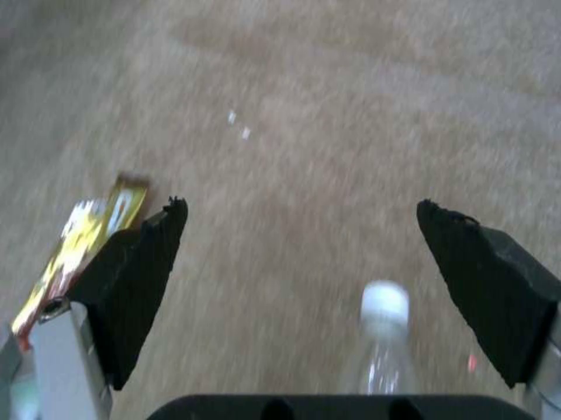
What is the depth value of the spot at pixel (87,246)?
27.6 centimetres

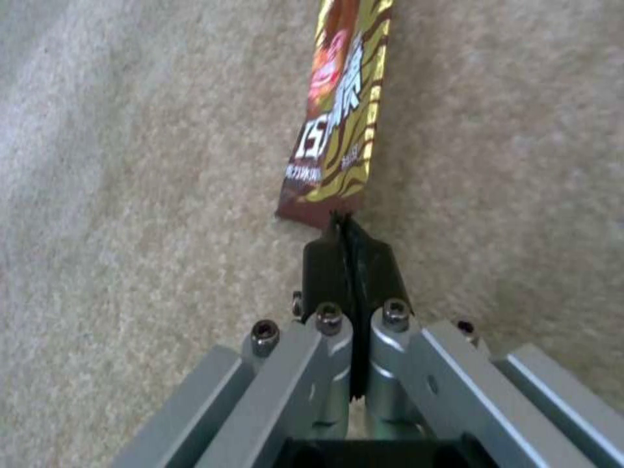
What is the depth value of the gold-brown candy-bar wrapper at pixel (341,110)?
14.3 centimetres

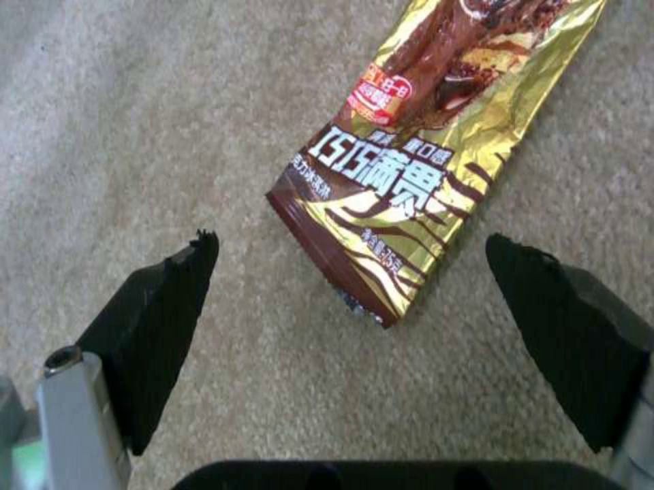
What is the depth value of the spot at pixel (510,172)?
13.1 centimetres

